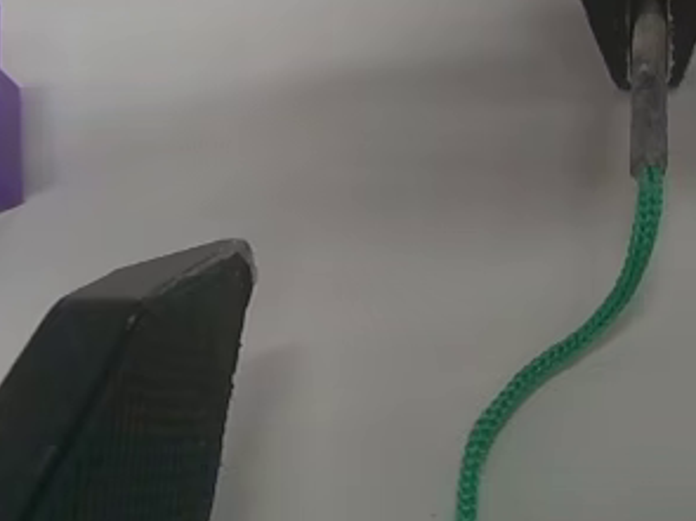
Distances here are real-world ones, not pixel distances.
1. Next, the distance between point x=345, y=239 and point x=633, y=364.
Straight line: 4.4 cm.
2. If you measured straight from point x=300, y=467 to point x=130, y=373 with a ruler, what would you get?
Just about 4.1 cm.
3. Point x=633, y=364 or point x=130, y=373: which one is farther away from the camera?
It would be point x=633, y=364.
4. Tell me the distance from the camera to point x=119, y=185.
Point x=119, y=185 sits about 15.2 cm away.
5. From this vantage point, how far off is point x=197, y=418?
Depth: 9.3 cm.
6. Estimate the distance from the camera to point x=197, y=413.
9.2 cm from the camera.
